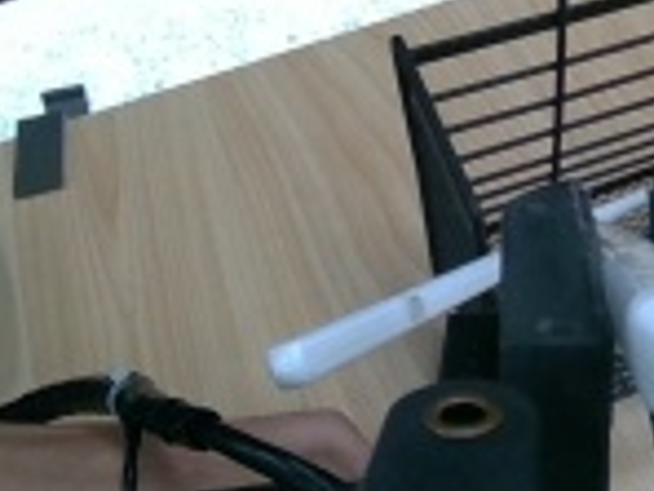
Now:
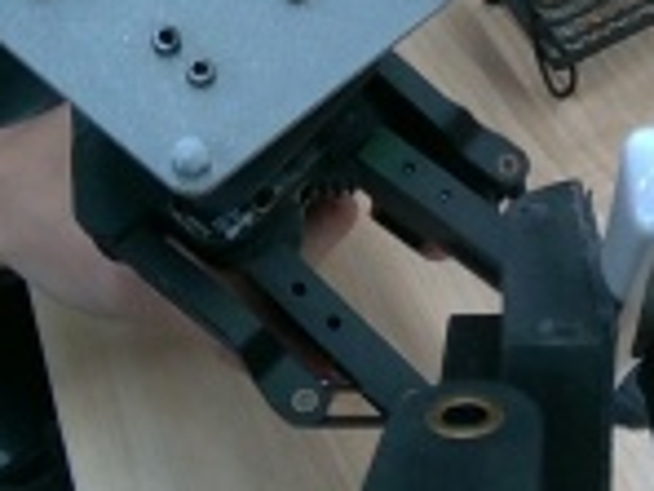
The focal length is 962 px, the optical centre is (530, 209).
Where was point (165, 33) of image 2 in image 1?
out of view
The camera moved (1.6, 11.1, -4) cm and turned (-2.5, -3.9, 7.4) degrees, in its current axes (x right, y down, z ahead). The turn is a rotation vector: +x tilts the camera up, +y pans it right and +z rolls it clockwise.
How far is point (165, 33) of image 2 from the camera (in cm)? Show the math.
In image 1: out of view, so can't triangulate
Estimated depth ~ 16.0 cm
